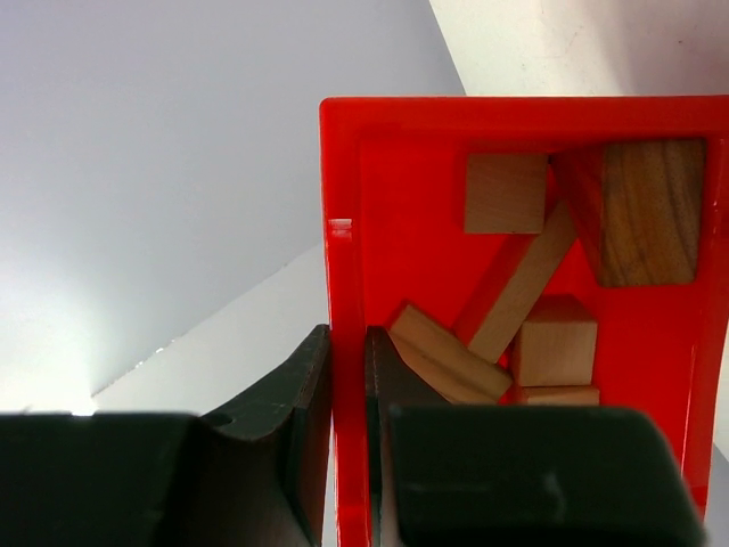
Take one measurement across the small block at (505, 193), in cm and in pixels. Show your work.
True span ≈ 2.8 cm
Endpoints: (466, 193), (545, 193)
Span in pixels = 545 - 466 = 79 px
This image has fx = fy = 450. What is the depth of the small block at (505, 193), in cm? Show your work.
Distance = focal length × true span / span in pixels = 450 × 2.8 / 79 = 15.9 cm
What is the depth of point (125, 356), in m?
0.770
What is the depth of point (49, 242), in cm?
55.4
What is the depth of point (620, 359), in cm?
16.7
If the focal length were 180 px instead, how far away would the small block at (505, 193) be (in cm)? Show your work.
Distance = focal length × true span / span in pixels = 180 × 2.8 / 79 = 6.4 cm
